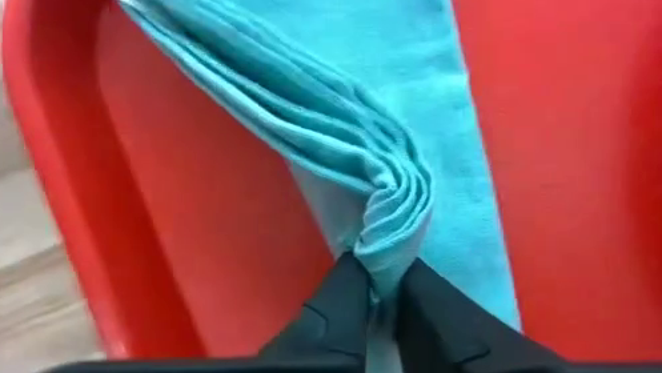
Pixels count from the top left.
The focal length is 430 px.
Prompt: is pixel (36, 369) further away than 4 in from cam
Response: Yes.

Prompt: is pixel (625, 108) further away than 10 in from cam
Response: No.

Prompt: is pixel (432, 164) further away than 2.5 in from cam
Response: Yes.

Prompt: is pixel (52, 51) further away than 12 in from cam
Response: No.

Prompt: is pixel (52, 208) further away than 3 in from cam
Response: Yes.

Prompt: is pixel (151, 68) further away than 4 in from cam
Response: Yes.

